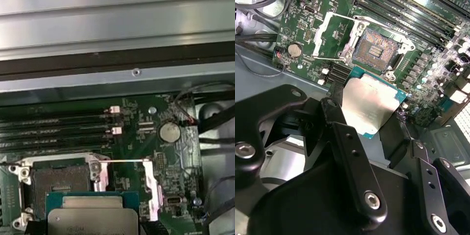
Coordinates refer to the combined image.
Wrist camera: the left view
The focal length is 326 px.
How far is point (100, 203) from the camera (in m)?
0.157
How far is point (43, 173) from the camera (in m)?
0.326
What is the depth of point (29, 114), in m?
0.333
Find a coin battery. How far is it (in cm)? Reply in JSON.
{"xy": [168, 130], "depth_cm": 32.5}
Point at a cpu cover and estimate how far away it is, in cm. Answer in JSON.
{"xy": [152, 190], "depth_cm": 32.3}
